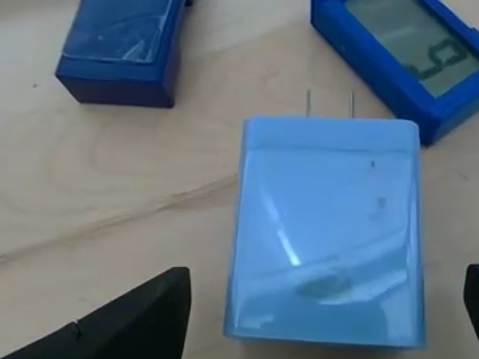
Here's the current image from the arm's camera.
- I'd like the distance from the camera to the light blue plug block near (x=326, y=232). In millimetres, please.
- Maybe 105 millimetres.
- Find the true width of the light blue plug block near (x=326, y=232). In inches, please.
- It's about 1.8 inches across.
